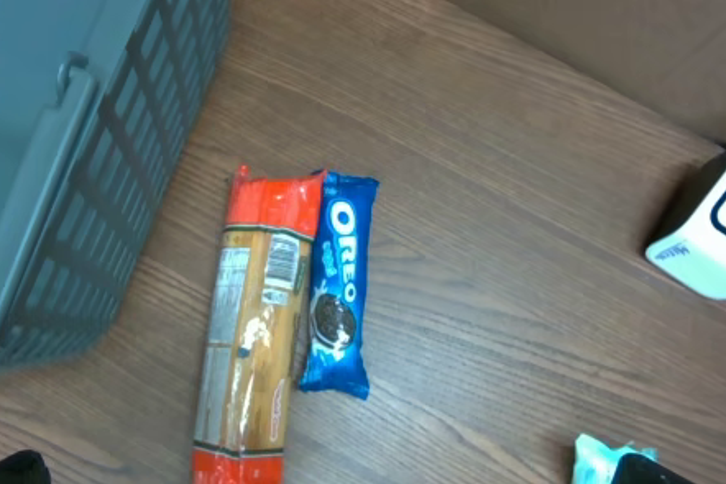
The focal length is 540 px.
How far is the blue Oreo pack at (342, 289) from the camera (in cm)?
46.6
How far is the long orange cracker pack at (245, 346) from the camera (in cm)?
44.6
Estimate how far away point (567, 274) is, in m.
0.504
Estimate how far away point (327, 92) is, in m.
0.514
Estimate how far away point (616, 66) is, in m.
0.515
